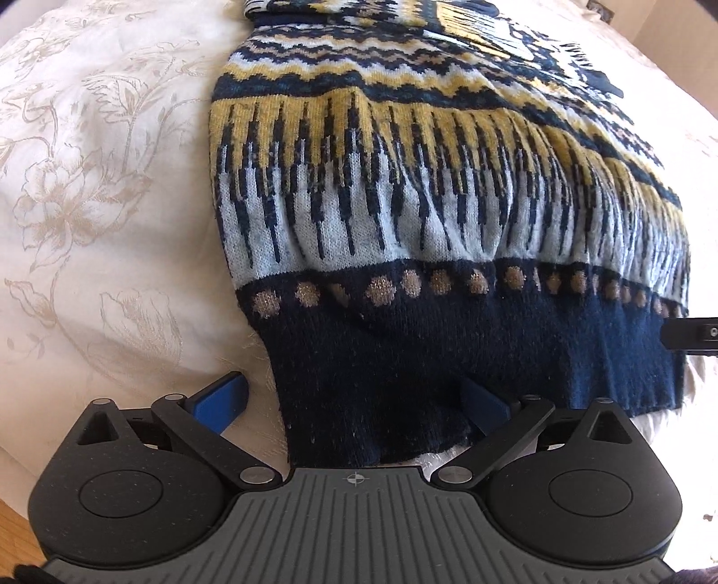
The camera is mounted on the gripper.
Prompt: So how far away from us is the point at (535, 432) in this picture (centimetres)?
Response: 7.4 centimetres

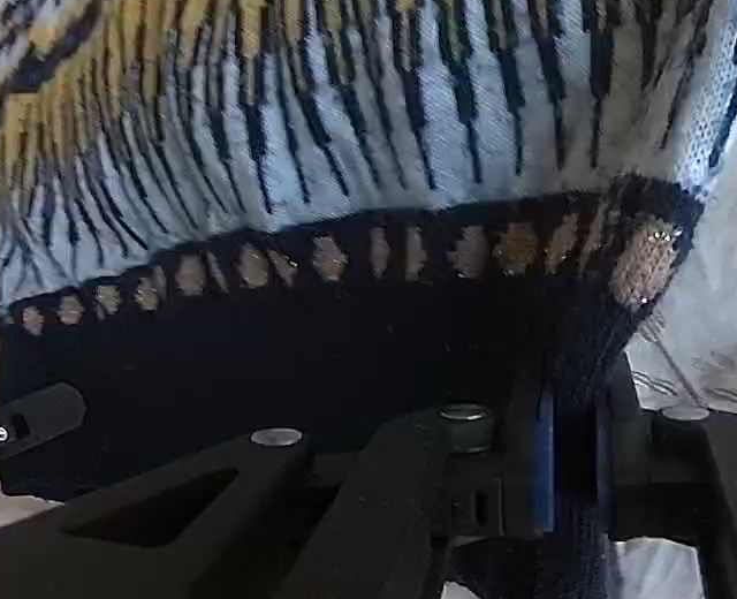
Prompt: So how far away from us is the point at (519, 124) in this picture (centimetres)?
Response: 17.0 centimetres

